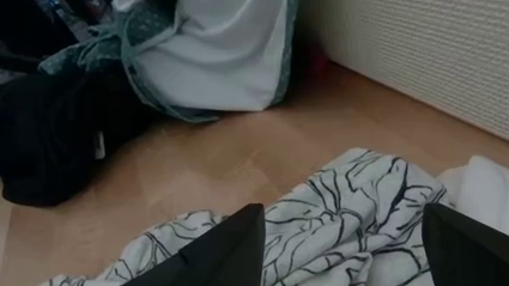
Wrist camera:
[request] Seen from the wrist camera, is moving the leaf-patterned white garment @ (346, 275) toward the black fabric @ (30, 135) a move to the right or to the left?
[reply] Left.
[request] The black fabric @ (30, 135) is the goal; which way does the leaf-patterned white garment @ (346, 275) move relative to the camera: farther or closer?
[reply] Farther.
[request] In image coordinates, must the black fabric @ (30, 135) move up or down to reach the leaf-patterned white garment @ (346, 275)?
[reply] Down.
